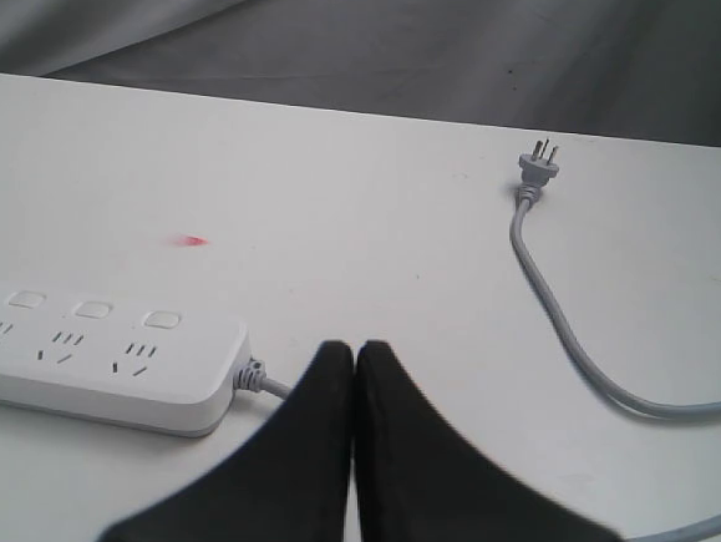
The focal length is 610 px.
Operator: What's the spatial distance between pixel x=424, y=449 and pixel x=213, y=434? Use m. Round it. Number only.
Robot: 0.26
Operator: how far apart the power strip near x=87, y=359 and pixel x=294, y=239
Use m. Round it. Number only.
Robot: 0.19
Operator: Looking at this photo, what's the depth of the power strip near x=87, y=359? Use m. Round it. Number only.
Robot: 0.31
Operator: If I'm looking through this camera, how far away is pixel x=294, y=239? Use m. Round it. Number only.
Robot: 0.47
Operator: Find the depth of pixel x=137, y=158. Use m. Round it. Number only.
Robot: 0.56
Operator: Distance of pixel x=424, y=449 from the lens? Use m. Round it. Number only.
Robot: 0.08
